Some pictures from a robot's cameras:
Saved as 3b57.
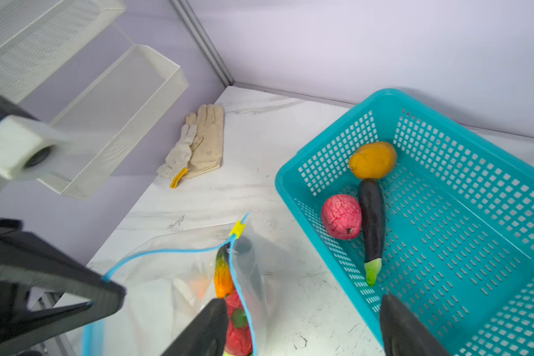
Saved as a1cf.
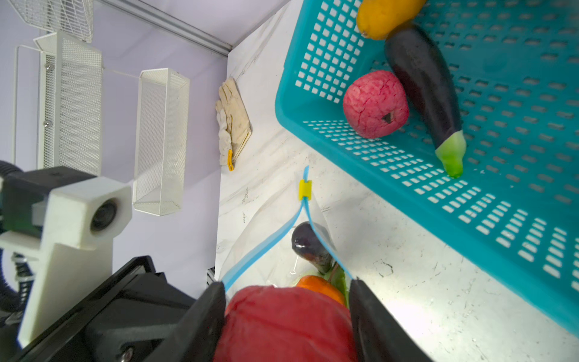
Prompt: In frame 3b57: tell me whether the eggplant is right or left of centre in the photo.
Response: right

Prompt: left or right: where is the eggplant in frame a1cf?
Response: right

